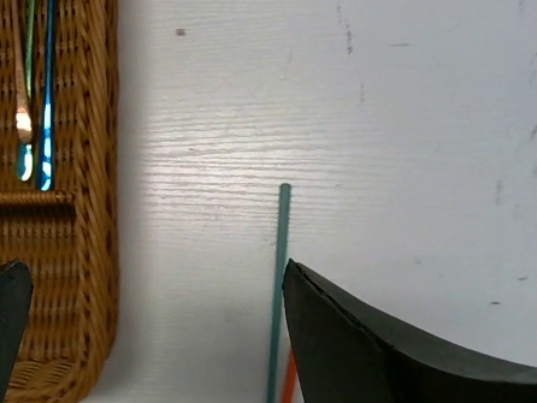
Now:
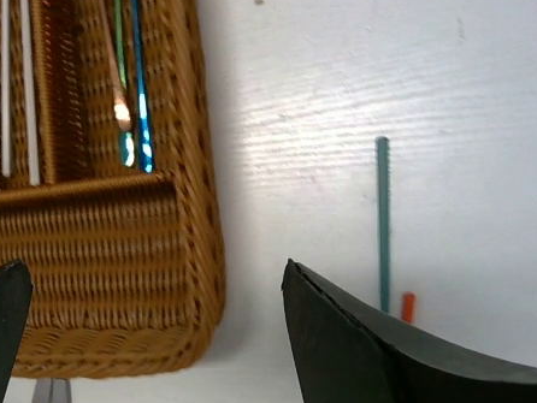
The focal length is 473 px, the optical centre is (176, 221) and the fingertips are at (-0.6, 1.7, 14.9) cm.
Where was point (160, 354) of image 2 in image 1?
[40, 392]
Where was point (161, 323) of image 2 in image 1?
[44, 355]
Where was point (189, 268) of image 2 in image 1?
[81, 298]
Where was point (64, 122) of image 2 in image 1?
out of view
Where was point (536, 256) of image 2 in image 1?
[409, 309]
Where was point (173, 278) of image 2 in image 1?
[62, 306]
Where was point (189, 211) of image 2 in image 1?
[88, 237]
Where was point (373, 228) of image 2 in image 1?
[270, 271]
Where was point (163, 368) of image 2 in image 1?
out of view
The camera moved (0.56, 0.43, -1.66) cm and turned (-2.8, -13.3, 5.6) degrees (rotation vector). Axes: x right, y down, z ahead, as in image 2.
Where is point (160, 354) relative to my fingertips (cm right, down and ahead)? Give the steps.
Match in image 1: (40, 392)
Lens distortion: small, but there's too little parallax to triangulate reliably
Estimated depth ≈ 29.5 cm
Right of the camera = (x − centre x) × depth ÷ focal length = (160 − 176) × 29.5 ÷ 473 = -1.0 cm
Down from the camera = (y − centre y) × depth ÷ focal length = (354 − 221) × 29.5 ÷ 473 = 8.3 cm
Offset = (right, down, depth) − fingertips = (-1.0, 8.3, 29.5) − (-0.6, 1.7, 14.9) = (-0.4, 6.6, 14.6) cm
Between the fingers? no
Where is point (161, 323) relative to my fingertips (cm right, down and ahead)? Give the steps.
Match in image 1: (44, 355)
Lens distortion: small, but there's too little parallax to triangulate reliably
Estimated depth ≈ 35.0 cm
Right of the camera = (x − centre x) × depth ÷ focal length = (161 − 176) × 35.0 ÷ 473 = -1.1 cm
Down from the camera = (y − centre y) × depth ÷ focal length = (323 − 221) × 35.0 ÷ 473 = 7.5 cm
Offset = (right, down, depth) − fingertips = (-1.1, 7.5, 35.0) − (-0.6, 1.7, 14.9) = (-0.5, 5.8, 20.1) cm
Between the fingers? no
